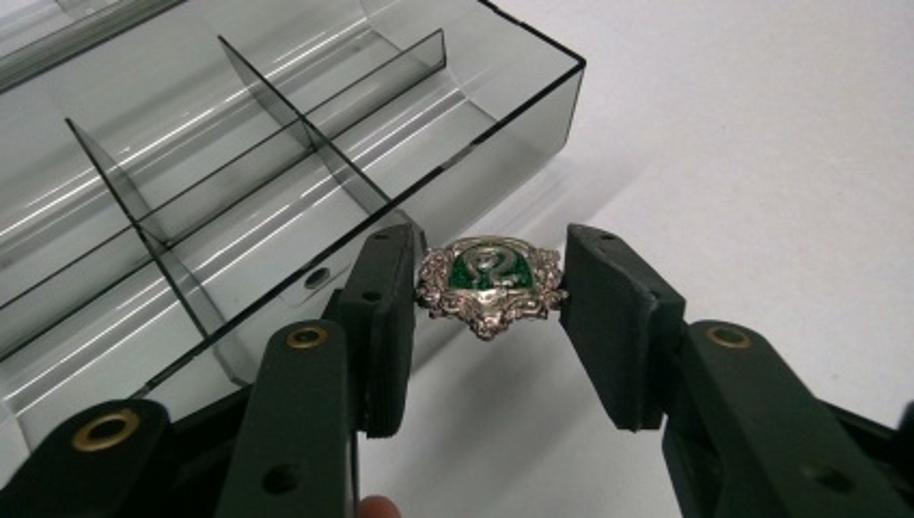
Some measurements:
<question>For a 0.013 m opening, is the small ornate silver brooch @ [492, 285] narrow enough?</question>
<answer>No</answer>
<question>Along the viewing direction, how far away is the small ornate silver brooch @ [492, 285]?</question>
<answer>0.094 m.</answer>
